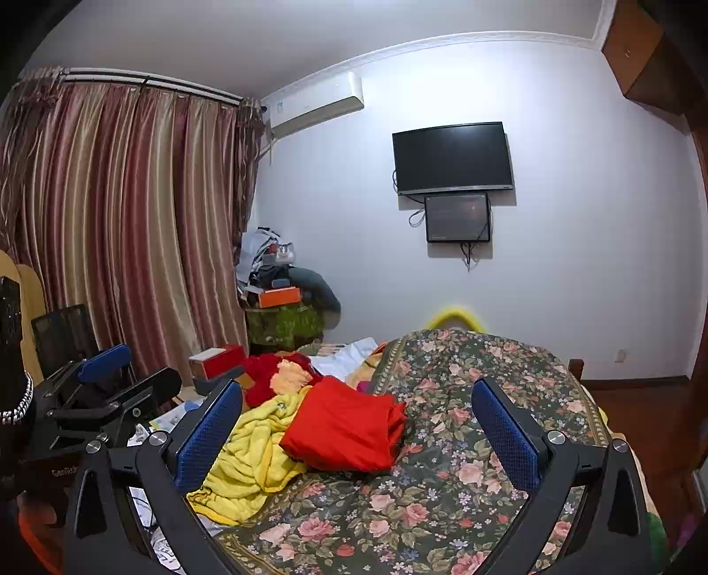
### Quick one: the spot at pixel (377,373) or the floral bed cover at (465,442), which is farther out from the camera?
The spot at pixel (377,373)

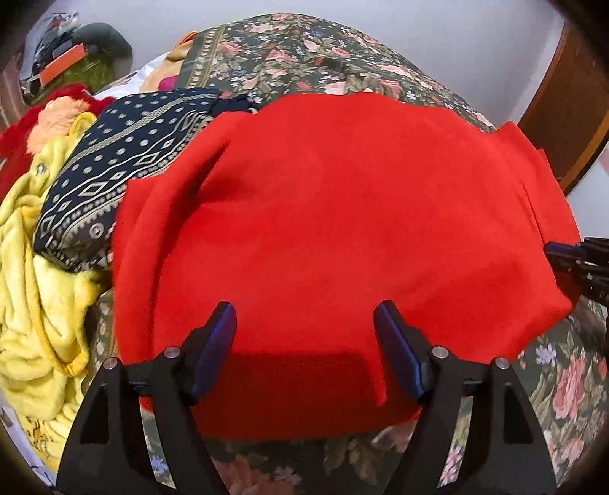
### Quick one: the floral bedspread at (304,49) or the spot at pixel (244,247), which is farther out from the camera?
The floral bedspread at (304,49)

